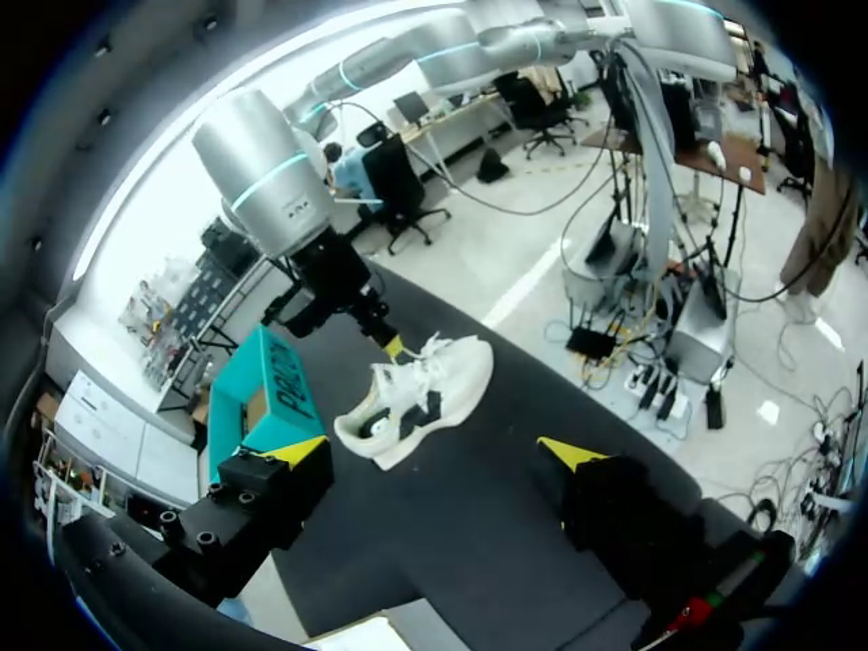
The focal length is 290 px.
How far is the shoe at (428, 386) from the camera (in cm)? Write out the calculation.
Physical span ~ 27.5 cm
Edge pixels: (342, 441), (490, 347)
Span in the image = sqrt((490 - 342)**2 + (441 - 347)**2) = 175 px
Depth = focal length * physical span / span in the image = 290 * 27.5 / 175 = 45.6 cm
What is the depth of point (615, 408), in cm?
87.2
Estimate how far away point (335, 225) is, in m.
3.107
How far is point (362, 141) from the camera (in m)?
1.703
